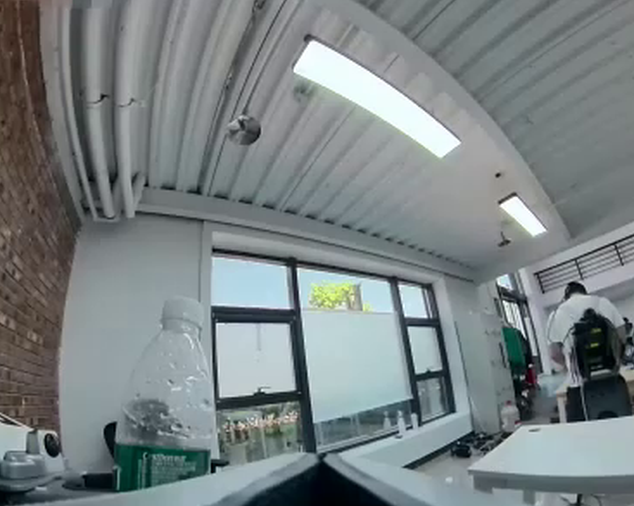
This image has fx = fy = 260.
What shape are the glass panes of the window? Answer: The window panes are rectangular.
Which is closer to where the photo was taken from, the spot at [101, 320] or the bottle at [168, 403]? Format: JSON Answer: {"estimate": "bottle at [168, 403]"}
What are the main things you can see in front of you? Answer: Plastic bottle, windows, ceiling lights, brick wall, pipes, white table, person
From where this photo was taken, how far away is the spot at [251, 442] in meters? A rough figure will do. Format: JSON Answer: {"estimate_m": 1.9}
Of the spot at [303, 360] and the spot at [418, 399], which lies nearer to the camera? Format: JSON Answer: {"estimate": "spot at [303, 360]"}
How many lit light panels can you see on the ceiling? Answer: Two
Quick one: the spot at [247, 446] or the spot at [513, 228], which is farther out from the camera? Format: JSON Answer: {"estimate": "spot at [513, 228]"}
